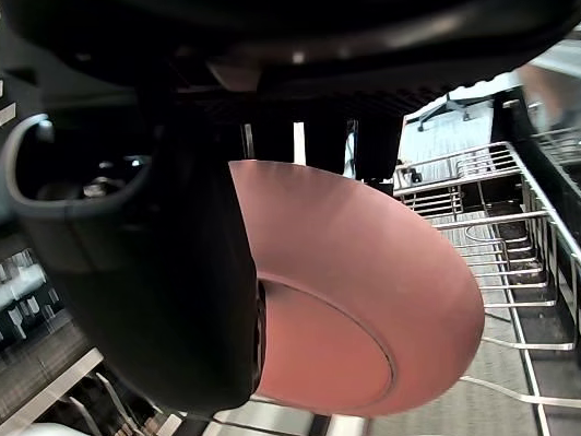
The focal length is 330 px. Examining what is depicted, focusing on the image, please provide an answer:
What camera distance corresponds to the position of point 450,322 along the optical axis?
0.355ft

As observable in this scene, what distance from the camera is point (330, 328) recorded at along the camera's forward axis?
0.441 ft

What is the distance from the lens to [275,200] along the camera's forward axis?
0.10 metres

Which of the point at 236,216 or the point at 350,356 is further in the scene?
the point at 350,356

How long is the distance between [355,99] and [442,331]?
81 mm

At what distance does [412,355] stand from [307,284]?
48 millimetres

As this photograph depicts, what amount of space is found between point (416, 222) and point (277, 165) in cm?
4.8

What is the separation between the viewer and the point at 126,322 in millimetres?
55

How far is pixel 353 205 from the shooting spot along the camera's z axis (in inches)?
3.87

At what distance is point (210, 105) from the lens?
69 millimetres

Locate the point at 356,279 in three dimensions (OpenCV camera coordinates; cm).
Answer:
(2.0, 1.8, 9.7)

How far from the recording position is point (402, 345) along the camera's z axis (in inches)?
4.22

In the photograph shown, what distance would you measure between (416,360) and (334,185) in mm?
67

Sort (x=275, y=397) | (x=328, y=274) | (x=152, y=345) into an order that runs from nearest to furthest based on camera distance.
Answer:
(x=152, y=345) < (x=328, y=274) < (x=275, y=397)

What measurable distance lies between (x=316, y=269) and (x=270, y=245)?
0.01 metres

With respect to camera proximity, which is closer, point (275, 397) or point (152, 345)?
point (152, 345)

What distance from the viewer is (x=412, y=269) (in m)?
0.10

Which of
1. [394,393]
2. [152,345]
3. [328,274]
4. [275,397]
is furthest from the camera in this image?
[275,397]

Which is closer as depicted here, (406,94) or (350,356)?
(406,94)

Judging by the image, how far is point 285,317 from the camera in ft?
0.45

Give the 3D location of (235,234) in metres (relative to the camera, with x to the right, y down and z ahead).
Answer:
(-0.011, 0.003, 0.068)

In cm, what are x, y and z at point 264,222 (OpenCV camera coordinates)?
(-0.8, 0.1, 9.8)

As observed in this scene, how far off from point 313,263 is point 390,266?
2.3 centimetres
